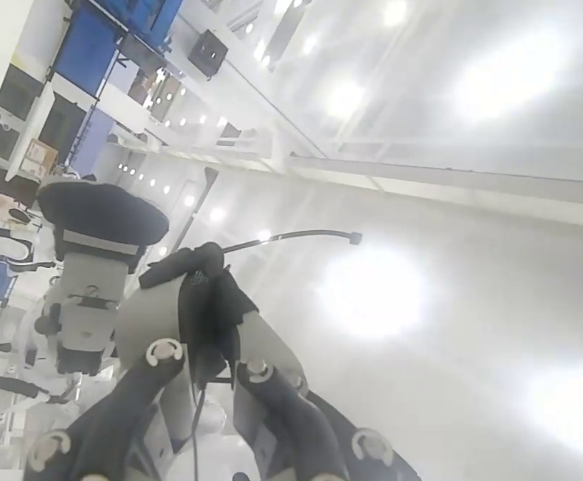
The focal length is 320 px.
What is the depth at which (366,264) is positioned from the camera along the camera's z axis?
15.625 feet

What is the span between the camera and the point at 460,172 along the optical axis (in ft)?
15.228

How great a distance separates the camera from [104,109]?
542.5cm

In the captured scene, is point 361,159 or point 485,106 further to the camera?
point 361,159

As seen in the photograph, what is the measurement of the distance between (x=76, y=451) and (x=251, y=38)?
6721 millimetres

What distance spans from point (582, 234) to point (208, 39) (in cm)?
512.6

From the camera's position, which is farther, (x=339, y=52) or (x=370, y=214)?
(x=339, y=52)

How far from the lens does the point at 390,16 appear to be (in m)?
5.342

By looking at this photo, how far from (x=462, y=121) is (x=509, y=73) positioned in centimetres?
54.9

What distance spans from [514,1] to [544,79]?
3.174ft

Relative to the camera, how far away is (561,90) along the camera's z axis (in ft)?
13.490

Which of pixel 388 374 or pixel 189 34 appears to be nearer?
pixel 388 374

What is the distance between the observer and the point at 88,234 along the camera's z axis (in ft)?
0.552

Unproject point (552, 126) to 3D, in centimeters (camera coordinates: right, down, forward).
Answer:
(253.2, -107.1, 417.8)

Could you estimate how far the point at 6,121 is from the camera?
5.011 feet

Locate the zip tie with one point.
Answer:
(312, 233)

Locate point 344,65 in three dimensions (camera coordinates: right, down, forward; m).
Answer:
(0.674, -2.588, 5.637)

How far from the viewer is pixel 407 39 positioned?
513.4cm
